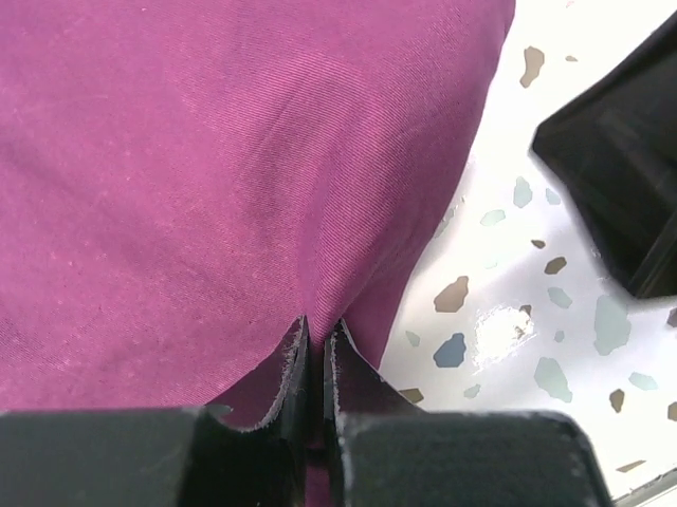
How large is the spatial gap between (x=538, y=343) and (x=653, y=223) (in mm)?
103

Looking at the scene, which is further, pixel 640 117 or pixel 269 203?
pixel 269 203

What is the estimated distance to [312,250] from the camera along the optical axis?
0.117m

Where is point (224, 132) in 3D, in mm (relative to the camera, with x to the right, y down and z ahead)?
(-40, -42, 138)

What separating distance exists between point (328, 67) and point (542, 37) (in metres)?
0.129

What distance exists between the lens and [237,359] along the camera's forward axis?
151 millimetres

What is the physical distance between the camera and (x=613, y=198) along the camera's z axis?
0.367 ft

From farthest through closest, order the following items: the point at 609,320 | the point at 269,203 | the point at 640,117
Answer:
1. the point at 609,320
2. the point at 269,203
3. the point at 640,117

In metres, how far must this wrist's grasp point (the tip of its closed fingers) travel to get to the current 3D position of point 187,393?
0.056

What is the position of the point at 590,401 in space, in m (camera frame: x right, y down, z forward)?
(0.110, 0.065, 0.182)

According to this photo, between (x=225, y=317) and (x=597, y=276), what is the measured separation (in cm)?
16.0

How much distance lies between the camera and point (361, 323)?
0.466ft

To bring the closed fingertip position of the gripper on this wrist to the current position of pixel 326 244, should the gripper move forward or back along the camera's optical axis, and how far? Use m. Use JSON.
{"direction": "back", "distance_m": 0.036}

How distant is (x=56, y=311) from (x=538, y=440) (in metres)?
0.171

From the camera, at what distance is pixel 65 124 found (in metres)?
0.153

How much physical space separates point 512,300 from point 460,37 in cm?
11.7

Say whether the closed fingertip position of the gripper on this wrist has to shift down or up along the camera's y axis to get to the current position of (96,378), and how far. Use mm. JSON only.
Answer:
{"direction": "down", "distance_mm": 21}

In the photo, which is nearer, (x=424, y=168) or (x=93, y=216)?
(x=424, y=168)

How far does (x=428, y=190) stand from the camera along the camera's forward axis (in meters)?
0.133

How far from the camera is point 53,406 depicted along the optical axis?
152 millimetres

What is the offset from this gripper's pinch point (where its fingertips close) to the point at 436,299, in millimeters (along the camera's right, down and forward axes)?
(51, -4, 46)

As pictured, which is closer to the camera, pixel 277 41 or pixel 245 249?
pixel 277 41

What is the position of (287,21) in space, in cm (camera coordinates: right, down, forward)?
(-1.8, -7.1, 12.3)

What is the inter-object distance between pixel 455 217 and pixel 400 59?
96 mm

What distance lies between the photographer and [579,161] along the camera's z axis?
0.423ft

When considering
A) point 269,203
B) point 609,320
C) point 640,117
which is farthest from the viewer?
point 609,320

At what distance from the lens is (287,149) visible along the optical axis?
12.9cm
